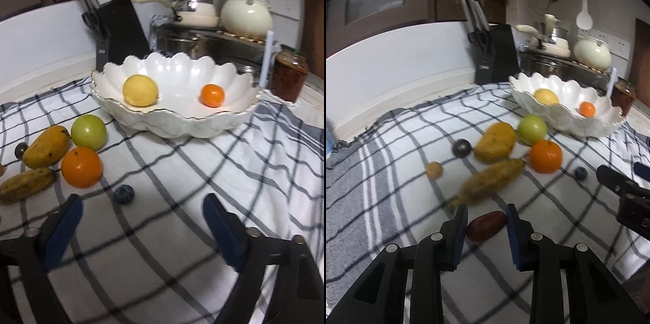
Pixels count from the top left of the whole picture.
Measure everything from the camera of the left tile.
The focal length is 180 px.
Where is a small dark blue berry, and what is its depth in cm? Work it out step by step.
Pixel: (124, 194)
Endpoints: (119, 186), (128, 204)
Size in the image = √((128 − 119)² + (204 − 186)²) = 20 px
Physical size ≈ 2.0 cm
Distance from the camera = focal length × physical size / size in the image = 180 × 2.0 / 20 = 18.0 cm
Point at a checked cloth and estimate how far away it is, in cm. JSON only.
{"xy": [241, 161], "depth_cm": 21.0}
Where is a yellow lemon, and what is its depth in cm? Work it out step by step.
Pixel: (140, 90)
Endpoints: (122, 91), (158, 91)
Size in the image = 158 − 122 = 36 px
Physical size ≈ 6.0 cm
Distance from the camera = focal length × physical size / size in the image = 180 × 6.0 / 36 = 30.0 cm
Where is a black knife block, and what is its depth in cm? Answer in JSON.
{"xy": [121, 34], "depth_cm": 41.8}
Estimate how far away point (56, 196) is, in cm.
18.5
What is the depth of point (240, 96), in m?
0.279
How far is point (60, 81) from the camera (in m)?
0.489
